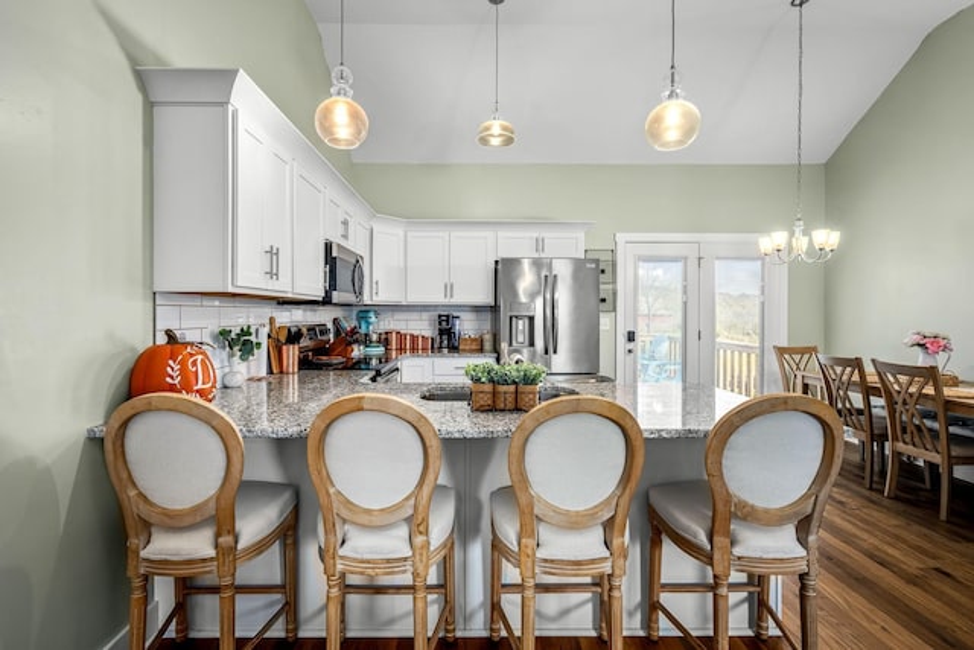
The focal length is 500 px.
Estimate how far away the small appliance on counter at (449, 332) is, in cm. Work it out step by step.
Edge pixels: (448, 313), (448, 351)
True size: about 38.0 cm
Size in pixels = 351 - 313 = 38 px
Distance = focal length * true size / size in pixels = 500 * 38.0 / 38 = 500.0 cm
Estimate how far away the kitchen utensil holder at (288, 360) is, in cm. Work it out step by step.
Edge pixels: (289, 343), (289, 374)
True size: about 19.1 cm
Size in pixels = 374 - 343 = 31 px
Distance = focal length * true size / size in pixels = 500 * 19.1 / 31 = 308.1 cm
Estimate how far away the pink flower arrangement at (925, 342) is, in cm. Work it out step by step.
Edge pixels: (904, 341), (952, 345)
True size: about 33.6 cm
Size in pixels = sqrt((952 - 904)^2 + (345 - 341)^2) = 48 px
Distance = focal length * true size / size in pixels = 500 * 33.6 / 48 = 350.0 cm
